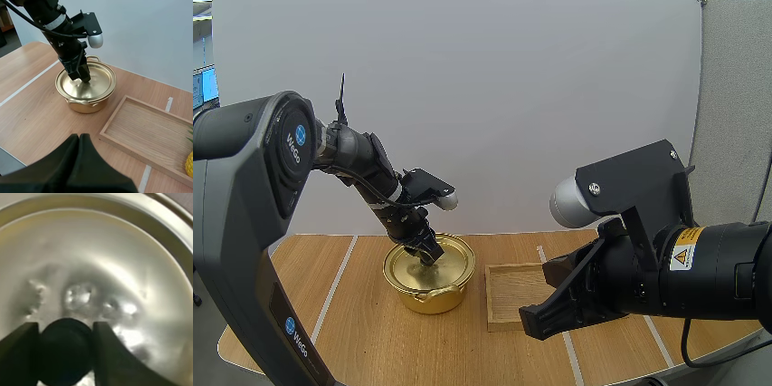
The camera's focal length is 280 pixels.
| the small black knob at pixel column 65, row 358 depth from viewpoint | 11.6 cm |
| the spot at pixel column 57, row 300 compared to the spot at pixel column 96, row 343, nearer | the spot at pixel column 96, row 343 |
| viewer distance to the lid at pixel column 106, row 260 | 14.1 cm |
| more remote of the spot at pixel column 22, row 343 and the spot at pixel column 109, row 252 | the spot at pixel column 109, row 252 |
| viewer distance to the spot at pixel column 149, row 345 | 14.2 cm |
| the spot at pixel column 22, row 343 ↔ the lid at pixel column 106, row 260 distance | 6.0 cm |
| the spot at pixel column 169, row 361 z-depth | 14.2 cm |
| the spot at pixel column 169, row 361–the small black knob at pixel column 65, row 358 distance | 5.6 cm |
